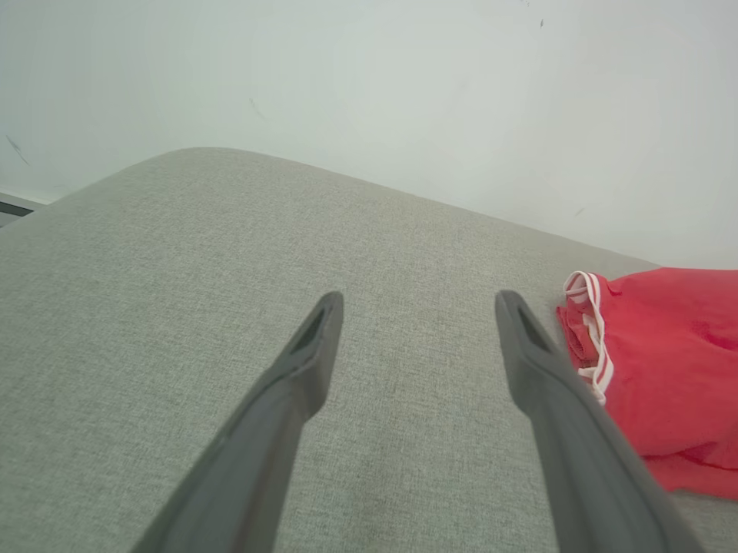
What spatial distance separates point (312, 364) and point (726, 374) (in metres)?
0.29

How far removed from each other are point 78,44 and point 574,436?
0.84 m

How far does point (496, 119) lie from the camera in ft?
1.90

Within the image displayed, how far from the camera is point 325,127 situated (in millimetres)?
630

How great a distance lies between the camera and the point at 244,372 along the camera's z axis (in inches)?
8.71

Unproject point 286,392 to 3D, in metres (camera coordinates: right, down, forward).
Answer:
(-0.016, 0.023, 0.076)

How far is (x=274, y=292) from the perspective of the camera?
27.4 centimetres

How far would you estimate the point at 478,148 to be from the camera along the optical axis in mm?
604

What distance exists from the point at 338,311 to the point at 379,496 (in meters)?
0.12

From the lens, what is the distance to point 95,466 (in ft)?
0.58

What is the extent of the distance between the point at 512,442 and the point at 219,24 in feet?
2.19

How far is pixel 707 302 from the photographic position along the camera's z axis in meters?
0.26

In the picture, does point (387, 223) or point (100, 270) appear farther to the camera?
point (387, 223)

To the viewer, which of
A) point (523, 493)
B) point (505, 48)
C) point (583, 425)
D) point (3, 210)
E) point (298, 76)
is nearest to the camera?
point (583, 425)

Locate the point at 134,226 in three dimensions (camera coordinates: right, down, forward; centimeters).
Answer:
(-18.6, -4.0, 32.1)

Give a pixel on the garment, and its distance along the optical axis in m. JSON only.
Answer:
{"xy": [698, 360], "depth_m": 0.227}

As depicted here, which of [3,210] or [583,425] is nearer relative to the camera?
[583,425]

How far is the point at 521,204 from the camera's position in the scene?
0.64 metres
